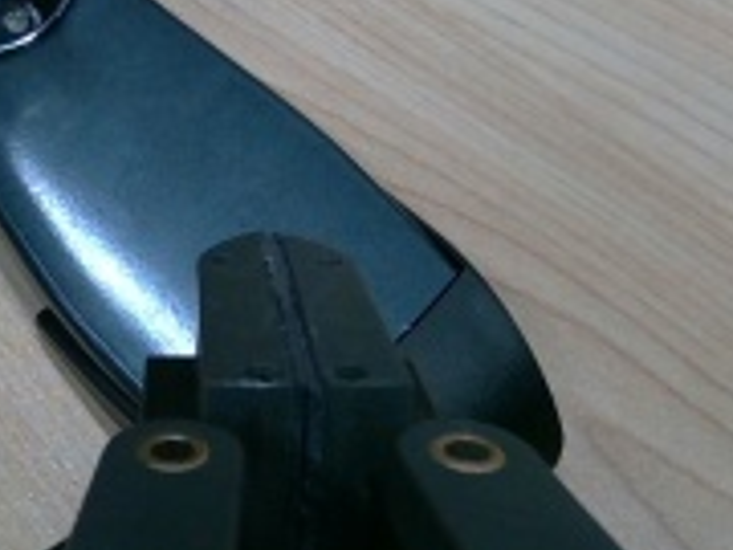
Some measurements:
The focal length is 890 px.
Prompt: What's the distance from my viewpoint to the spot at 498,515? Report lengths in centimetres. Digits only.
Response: 6.5

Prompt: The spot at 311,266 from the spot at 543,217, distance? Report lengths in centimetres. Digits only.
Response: 6.2

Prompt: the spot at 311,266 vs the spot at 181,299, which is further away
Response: spot at 181,299

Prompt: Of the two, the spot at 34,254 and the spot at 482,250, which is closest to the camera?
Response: spot at 34,254

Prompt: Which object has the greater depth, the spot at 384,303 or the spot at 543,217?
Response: spot at 543,217

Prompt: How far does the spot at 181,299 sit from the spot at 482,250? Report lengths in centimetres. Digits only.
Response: 5.0

